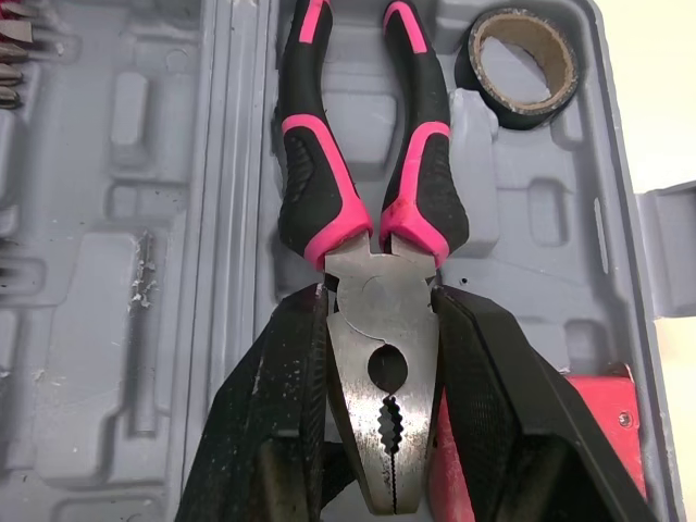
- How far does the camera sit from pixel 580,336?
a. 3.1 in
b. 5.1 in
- b
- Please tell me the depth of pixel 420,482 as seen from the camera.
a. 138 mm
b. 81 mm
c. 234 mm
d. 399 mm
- b
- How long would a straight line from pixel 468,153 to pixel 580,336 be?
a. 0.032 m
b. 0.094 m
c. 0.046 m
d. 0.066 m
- d
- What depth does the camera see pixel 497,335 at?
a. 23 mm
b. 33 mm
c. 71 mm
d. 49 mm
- c
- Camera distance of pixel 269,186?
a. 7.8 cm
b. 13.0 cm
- b
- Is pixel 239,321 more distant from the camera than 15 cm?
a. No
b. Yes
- a
